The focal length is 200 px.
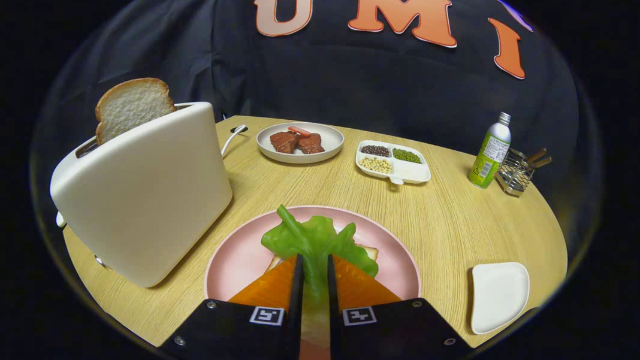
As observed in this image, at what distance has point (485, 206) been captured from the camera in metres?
0.303

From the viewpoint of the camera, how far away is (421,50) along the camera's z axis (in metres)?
0.442

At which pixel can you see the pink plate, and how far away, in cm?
(234,265), 17.2 cm

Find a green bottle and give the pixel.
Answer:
(490, 154)

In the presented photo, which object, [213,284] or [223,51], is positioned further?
[223,51]

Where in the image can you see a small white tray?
[499, 295]

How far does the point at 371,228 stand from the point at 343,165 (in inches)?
8.73

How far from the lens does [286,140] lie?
0.445 metres

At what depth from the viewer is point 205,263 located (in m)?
0.190

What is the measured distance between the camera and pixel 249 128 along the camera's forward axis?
58.9cm

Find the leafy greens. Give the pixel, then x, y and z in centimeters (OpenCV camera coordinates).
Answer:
(315, 241), at (-0.4, 6.2, 16.5)

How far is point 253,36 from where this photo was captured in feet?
2.022

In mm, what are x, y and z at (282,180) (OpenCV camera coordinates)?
(-69, 0, 358)

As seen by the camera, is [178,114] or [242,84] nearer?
[178,114]

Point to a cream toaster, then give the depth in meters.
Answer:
(150, 193), 0.130 meters

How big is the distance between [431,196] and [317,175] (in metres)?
0.230

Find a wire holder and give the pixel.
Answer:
(516, 172)

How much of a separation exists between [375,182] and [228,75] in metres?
0.916

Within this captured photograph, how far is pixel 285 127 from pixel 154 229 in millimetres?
455

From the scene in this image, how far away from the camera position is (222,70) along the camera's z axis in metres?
0.738

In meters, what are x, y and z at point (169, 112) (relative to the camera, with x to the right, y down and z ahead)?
(-0.162, -0.083, 0.153)

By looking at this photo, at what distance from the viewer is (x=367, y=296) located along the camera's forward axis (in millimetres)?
85

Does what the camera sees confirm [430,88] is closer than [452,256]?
No
